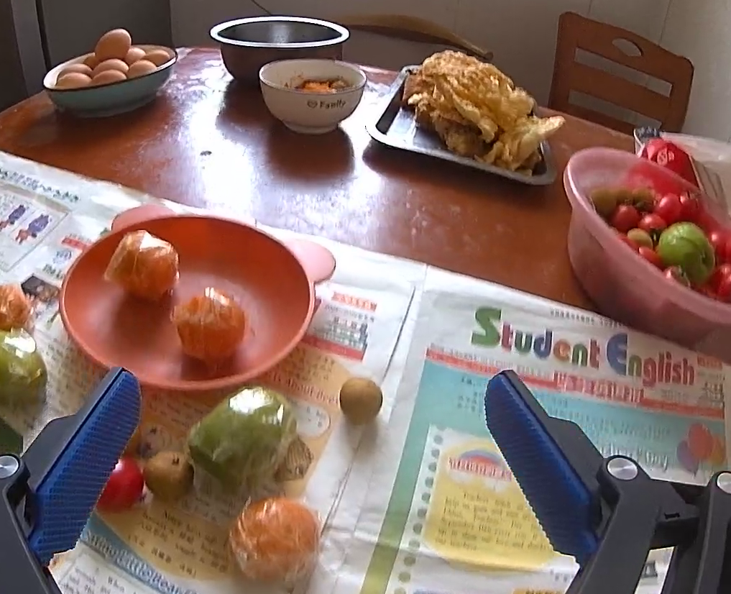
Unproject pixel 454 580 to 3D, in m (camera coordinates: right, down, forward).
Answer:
(0.045, 0.133, 0.174)

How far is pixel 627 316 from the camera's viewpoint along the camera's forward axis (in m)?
0.28

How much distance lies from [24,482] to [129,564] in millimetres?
137

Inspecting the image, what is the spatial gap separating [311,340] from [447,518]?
0.421 feet

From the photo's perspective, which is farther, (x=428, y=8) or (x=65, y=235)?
(x=428, y=8)

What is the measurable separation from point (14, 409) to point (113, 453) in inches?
6.84

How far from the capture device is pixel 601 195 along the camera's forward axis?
0.35 metres

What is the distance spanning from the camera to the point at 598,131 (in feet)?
1.95

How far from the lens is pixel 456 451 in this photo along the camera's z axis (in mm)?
223

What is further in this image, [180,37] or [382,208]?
[180,37]

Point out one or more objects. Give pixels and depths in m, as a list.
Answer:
- red tomato (122,482): 0.163 m
- orange plate (100,311): 0.238 m
- wrapped green fruit (3,364): 0.171 m

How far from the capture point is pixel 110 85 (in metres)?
0.39

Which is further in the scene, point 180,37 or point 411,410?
point 180,37

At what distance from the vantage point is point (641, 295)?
0.26m

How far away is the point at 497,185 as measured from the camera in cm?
41.7

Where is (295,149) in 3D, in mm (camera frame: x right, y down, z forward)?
(-68, -147, 418)

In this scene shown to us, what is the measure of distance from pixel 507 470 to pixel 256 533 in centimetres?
13.4

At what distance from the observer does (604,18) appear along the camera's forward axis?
957mm
